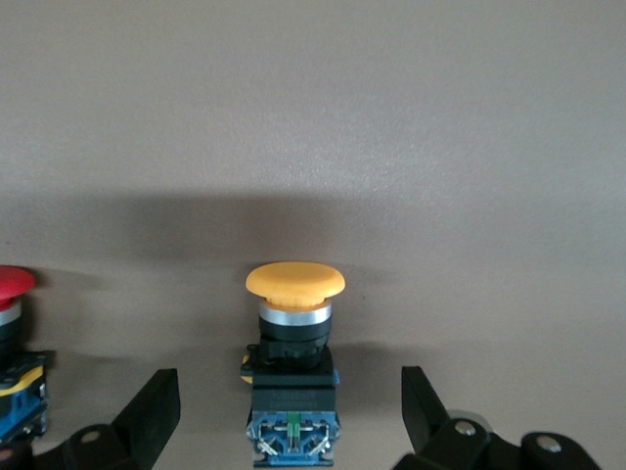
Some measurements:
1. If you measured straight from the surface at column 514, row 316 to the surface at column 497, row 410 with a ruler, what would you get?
~48 millimeters.
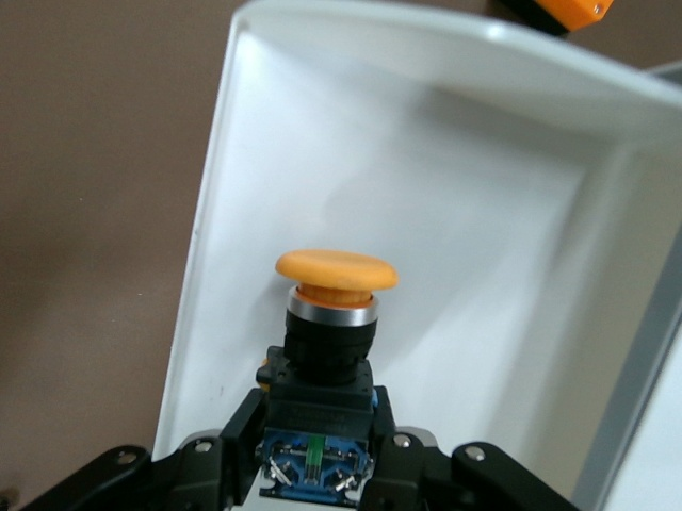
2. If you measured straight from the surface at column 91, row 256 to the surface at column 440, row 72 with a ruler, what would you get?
~342 millimeters.
